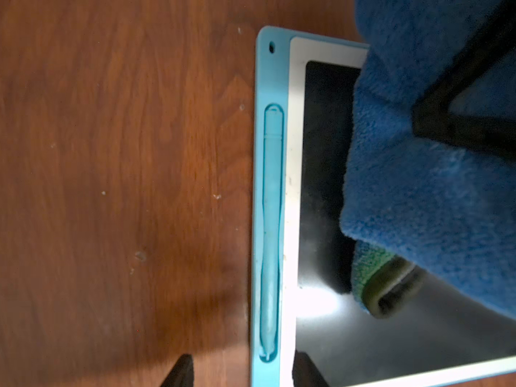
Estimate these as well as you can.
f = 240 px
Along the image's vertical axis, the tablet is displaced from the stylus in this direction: down.
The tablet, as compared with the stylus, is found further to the right in the image.
